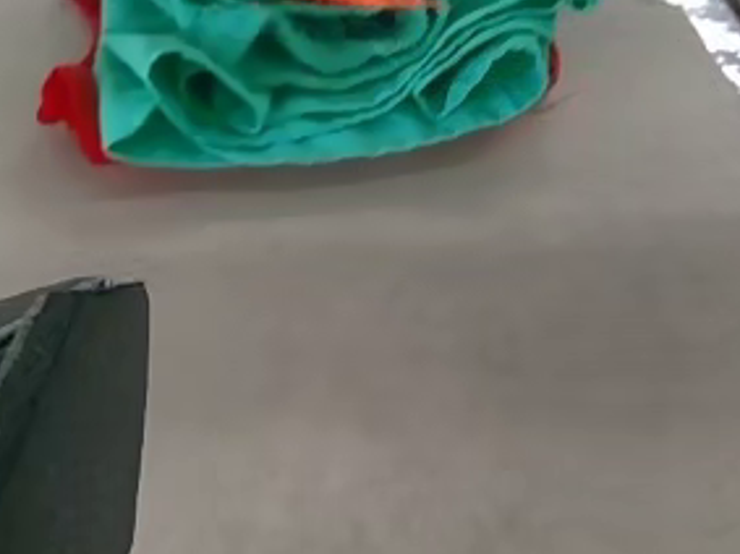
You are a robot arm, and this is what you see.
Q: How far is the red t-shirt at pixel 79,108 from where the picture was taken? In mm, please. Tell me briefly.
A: Close to 436 millimetres.
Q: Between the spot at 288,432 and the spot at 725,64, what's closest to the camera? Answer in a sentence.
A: I'd say the spot at 288,432.
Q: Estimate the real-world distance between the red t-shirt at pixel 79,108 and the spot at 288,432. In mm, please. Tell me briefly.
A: Approximately 196 millimetres.
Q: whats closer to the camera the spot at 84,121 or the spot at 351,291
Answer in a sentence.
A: The spot at 351,291 is closest.
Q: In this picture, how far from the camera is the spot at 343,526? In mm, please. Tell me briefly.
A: 290 millimetres from the camera.
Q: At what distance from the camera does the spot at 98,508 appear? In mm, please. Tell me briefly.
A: About 84 millimetres from the camera.
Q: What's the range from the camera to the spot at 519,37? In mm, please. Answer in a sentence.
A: The camera is 422 millimetres from the spot at 519,37.
